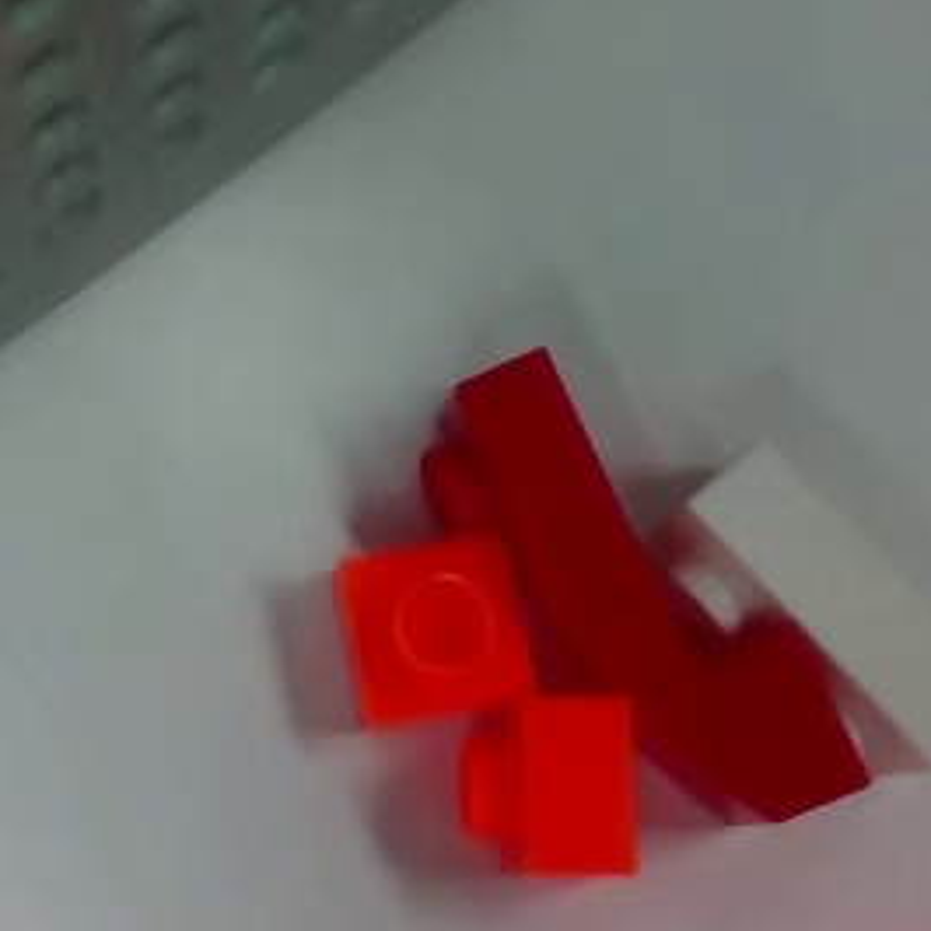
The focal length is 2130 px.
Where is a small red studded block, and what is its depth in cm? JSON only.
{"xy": [551, 757], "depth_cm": 18.4}
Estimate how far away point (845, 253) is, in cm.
20.6
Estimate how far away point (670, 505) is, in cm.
20.2
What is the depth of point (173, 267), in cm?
20.6
